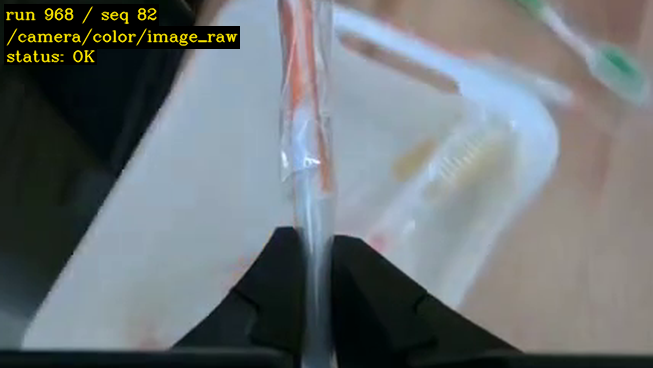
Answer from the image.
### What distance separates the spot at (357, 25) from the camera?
27.8 centimeters

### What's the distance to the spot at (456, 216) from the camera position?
25.7 centimeters

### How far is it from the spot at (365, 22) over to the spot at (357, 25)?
0.5 centimeters

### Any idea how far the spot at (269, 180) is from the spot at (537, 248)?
13.6 centimeters

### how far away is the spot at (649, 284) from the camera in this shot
24.7 centimeters

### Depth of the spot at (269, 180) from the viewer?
26.1 centimeters

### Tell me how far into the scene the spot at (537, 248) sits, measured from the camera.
25.3 centimeters

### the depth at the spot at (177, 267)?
25.4 centimeters

